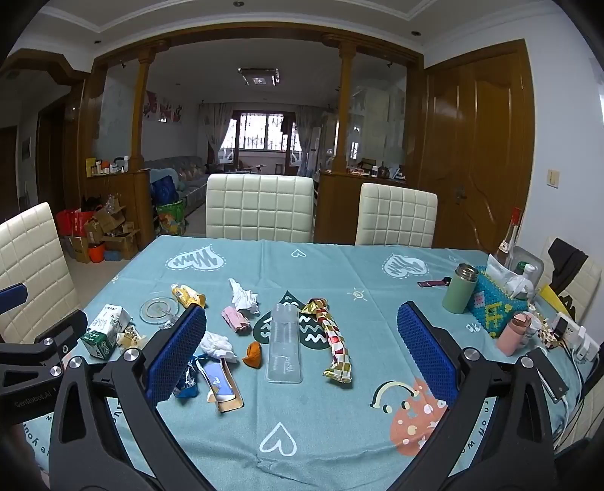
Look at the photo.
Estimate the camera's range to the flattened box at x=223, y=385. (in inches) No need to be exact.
Estimated at 10 inches.
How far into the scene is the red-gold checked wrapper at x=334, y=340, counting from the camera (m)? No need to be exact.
Around 0.32 meters.
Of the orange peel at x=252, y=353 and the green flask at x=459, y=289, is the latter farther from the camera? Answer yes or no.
Yes.
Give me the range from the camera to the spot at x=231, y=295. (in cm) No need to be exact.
It's roughly 46 centimeters from the lens.
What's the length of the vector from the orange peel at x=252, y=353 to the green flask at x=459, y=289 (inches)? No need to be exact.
approx 18 inches
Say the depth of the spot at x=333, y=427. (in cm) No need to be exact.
Maybe 22 centimeters.
